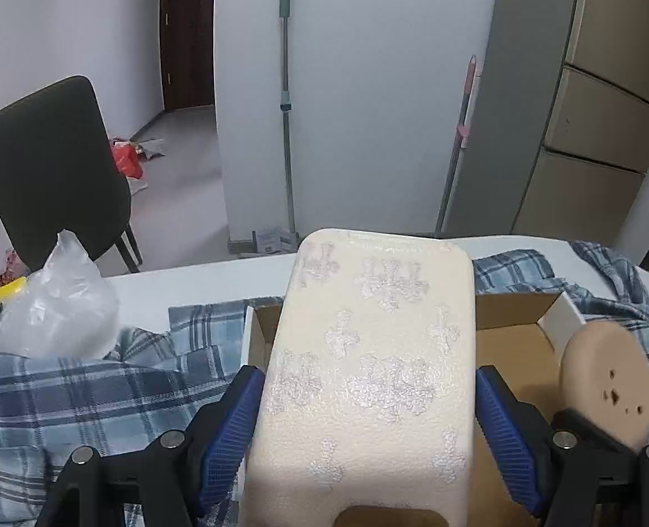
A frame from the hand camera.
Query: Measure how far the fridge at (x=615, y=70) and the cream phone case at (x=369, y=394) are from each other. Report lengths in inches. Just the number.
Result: 41.0
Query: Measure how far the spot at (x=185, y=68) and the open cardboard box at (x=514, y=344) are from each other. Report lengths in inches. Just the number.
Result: 156.9
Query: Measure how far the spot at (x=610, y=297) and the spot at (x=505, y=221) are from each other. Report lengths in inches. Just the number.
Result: 30.2
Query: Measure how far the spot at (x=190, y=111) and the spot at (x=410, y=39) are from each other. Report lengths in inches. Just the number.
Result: 124.3
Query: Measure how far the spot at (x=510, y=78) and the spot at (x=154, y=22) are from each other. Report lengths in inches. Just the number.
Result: 140.1
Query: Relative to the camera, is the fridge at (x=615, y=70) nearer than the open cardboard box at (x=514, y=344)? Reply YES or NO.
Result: NO.
